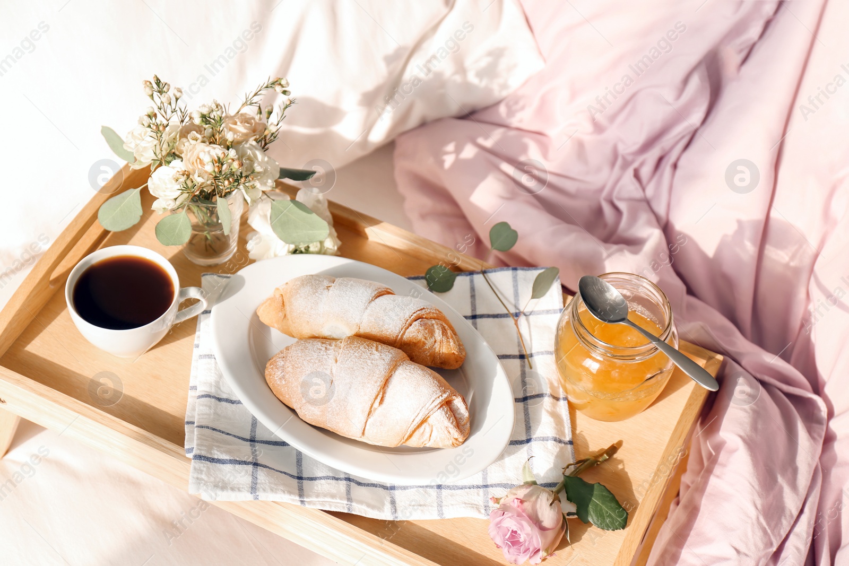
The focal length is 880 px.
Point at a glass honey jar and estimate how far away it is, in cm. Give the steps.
Pixel: (615, 352)
Edge pixels: (588, 415), (646, 279)
Span in pixels = √((646 − 588)² + (415 − 279)²) = 148 px
Real span ≈ 11.9 cm
Depth = focal length × real span / span in pixels = 880 × 11.9 / 148 = 70.8 cm
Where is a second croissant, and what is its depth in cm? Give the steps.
Pixel: (363, 318)
Edge pixels: (268, 297), (462, 343)
Span in pixels = √((462 − 268)² + (343 − 297)²) = 199 px
Real span ≈ 16.2 cm
Depth = focal length × real span / span in pixels = 880 × 16.2 / 199 = 71.6 cm
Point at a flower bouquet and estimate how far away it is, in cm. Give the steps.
Pixel: (210, 173)
Edge pixels: (106, 139), (327, 222)
Span in pixels = √((327 − 106)² + (222 − 139)²) = 236 px
Real span ≈ 19.0 cm
Depth = focal length × real span / span in pixels = 880 × 19.0 / 236 = 70.8 cm
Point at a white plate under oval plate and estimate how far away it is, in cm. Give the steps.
Pixel: (335, 448)
Edge pixels: (213, 311), (503, 448)
Span in pixels = √((503 − 213)² + (448 − 311)²) = 321 px
Real span ≈ 25.8 cm
Depth = focal length × real span / span in pixels = 880 × 25.8 / 321 = 70.7 cm
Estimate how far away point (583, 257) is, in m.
0.94
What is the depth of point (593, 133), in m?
1.01
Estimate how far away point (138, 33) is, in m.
0.85
